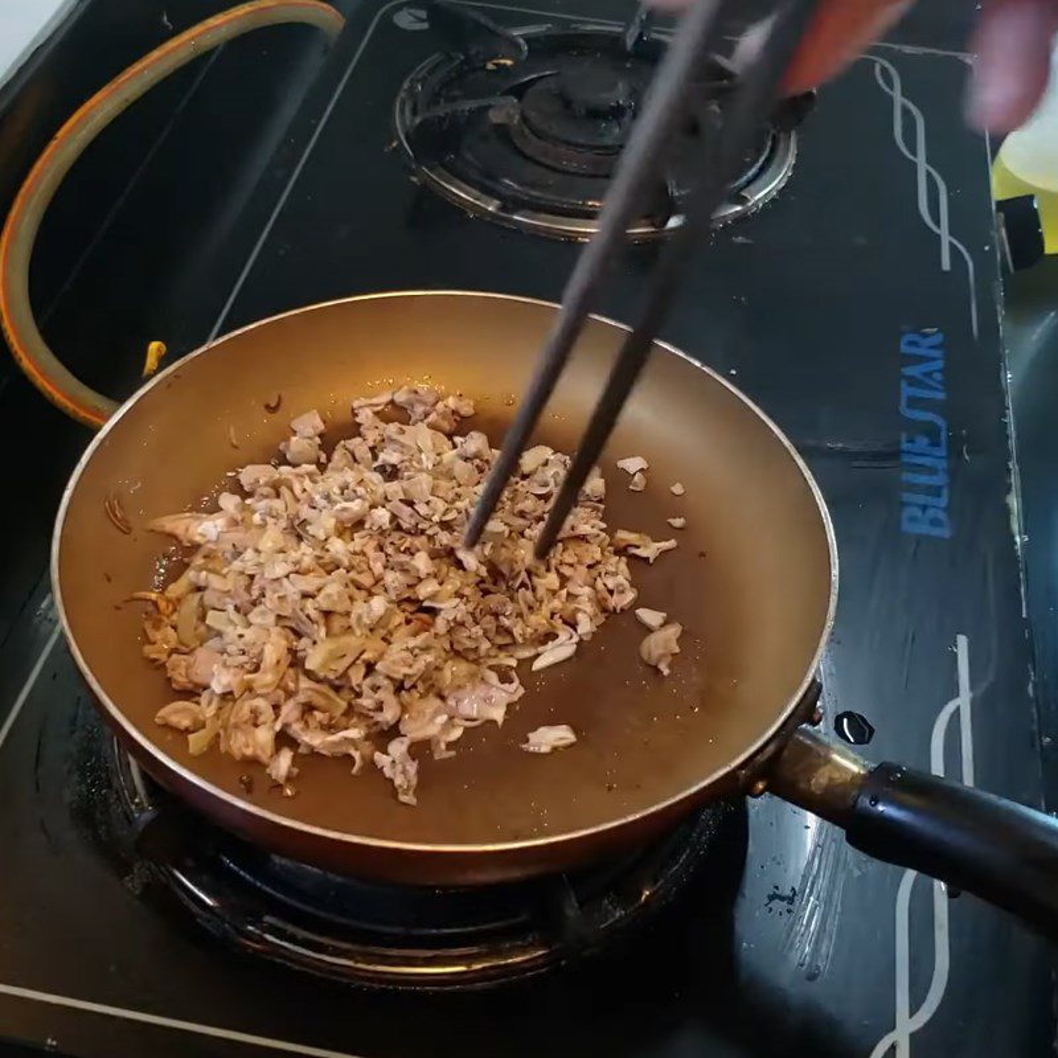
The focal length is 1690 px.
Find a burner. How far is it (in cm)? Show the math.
Location: (388, 911)
Opposite edges: (139, 853), (652, 917)
Span in pixels = √((652 - 139)² + (917 - 853)²) = 517 px
Physical span ≈ 16.6 cm
Distance from the camera = focal length · physical span / span in pixels = 1690 · 16.6 / 517 = 54.3 cm
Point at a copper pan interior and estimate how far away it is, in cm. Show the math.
Location: (606, 685)
Opposite edges: (72, 484), (823, 632)
Span in pixels = √((823 - 72)² + (632 - 484)²) = 765 px
Physical span ≈ 27.2 cm
Distance from the camera = focal length · physical span / span in pixels = 1690 · 27.2 / 765 = 60.1 cm
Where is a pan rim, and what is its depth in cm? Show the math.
Location: (426, 845)
Opposite edges: (56, 586), (828, 628)
Span in pixels = √((828 - 56)² + (628 - 586)²) = 773 px
Physical span ≈ 22.8 cm
Distance from the camera = focal length · physical span / span in pixels = 1690 · 22.8 / 773 = 49.8 cm
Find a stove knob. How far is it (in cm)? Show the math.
Location: (1020, 232)
Opposite edges: (1017, 196), (1022, 267)
Span in pixels = √((1022 - 1017)² + (267 - 196)²) = 71 px
Physical span ≈ 3.4 cm
Distance from the camera = focal length · physical span / span in pixels = 1690 · 3.4 / 71 = 80.9 cm
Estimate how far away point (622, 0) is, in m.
0.903
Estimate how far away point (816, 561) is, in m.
0.587
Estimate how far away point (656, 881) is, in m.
0.553
